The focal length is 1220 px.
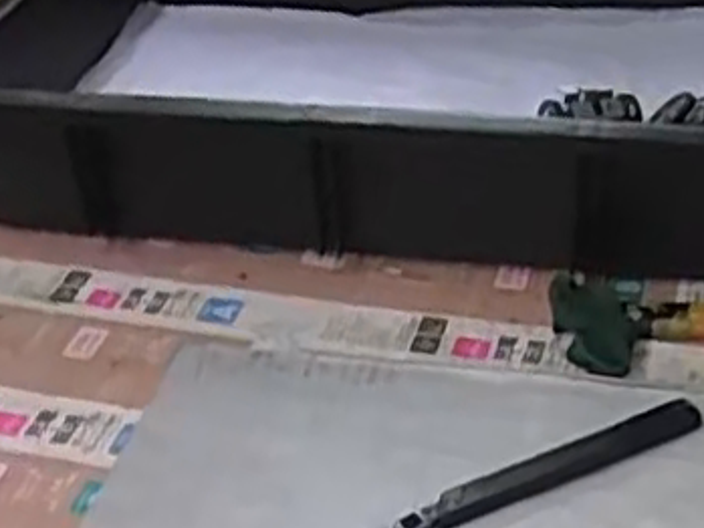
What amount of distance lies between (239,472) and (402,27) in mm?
401

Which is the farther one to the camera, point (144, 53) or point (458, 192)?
point (144, 53)

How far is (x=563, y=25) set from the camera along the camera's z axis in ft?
2.631

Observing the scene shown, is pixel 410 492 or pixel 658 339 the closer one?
pixel 410 492

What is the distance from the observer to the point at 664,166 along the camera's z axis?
0.541m

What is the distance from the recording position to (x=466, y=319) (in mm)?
580

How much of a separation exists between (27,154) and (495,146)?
0.242 meters

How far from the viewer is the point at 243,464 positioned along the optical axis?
1.694 ft

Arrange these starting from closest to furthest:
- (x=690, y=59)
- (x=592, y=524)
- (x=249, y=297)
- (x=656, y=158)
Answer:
(x=592, y=524) < (x=656, y=158) < (x=249, y=297) < (x=690, y=59)

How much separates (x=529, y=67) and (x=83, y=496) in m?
0.403

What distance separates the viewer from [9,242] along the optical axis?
2.175ft

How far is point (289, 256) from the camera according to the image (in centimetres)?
63.3

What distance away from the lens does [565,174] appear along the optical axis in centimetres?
55.0

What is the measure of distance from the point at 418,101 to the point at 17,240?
0.885 feet

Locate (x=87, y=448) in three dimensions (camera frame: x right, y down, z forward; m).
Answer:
(-0.115, 0.080, 0.532)

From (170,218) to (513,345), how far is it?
19.8 cm

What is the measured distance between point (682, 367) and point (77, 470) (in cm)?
26.7

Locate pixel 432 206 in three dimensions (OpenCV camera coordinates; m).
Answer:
(0.039, -0.028, 0.595)

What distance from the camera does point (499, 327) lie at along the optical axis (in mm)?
578

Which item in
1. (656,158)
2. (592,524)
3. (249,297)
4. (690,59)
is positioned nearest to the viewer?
(592,524)

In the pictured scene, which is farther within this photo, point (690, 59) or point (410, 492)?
point (690, 59)

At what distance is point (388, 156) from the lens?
0.578 metres

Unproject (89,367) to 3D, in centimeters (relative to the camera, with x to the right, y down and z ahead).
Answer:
(-12.3, 4.9, 57.5)
